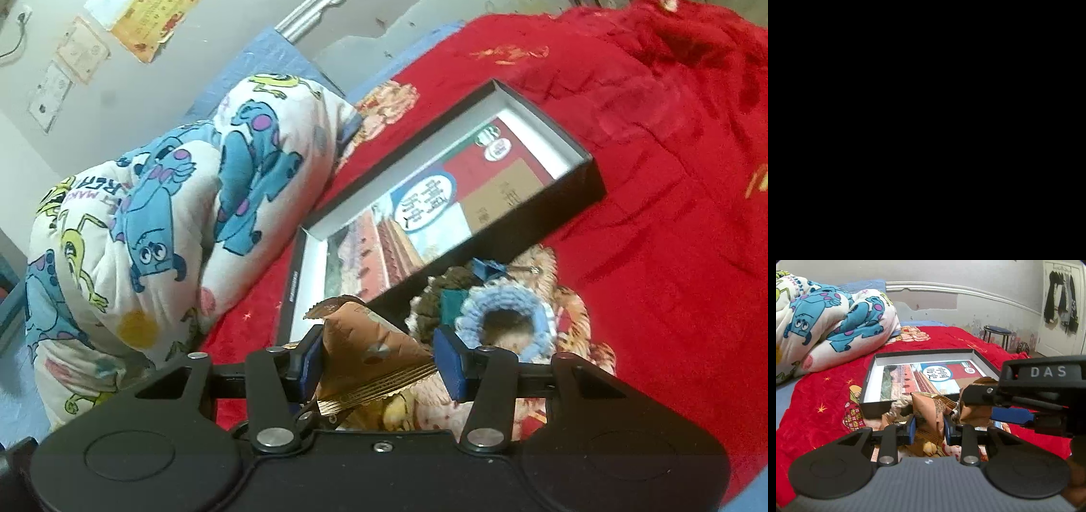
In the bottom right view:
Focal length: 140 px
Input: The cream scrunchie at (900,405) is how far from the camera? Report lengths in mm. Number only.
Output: 211
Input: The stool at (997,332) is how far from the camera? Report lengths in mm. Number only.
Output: 1218
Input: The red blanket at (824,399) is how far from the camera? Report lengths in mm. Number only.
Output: 271
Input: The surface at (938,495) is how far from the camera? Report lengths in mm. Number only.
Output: 40
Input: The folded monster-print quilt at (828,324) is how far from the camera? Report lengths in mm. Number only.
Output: 384
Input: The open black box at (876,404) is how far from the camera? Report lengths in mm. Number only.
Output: 240
